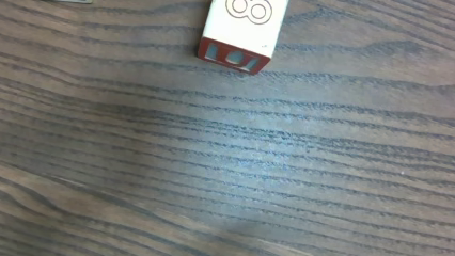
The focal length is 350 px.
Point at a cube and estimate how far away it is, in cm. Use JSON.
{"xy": [248, 8], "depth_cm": 14.2}
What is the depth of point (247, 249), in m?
0.175
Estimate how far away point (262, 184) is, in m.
0.175
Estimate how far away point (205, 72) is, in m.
0.171
